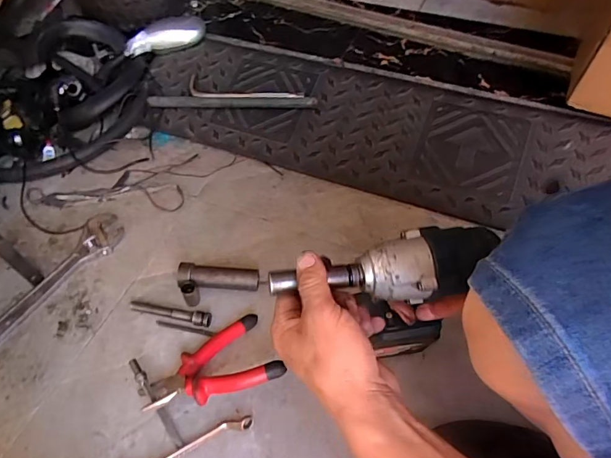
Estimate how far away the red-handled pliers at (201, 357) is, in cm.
58.4
